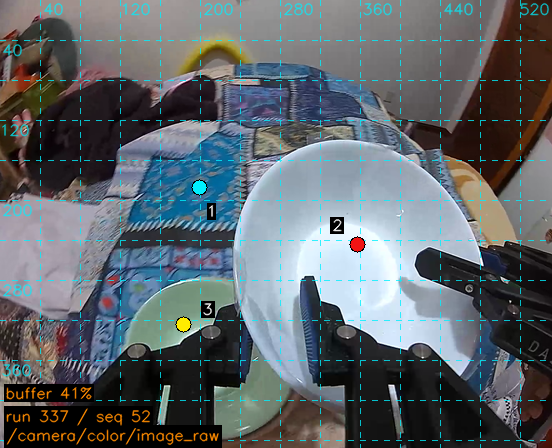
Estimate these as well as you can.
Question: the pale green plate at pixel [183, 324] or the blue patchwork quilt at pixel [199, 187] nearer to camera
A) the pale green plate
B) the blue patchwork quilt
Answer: A

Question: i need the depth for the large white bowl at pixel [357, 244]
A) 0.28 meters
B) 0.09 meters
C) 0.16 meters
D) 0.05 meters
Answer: C

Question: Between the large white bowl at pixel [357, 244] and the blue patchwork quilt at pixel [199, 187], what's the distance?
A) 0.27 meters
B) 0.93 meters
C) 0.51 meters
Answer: A

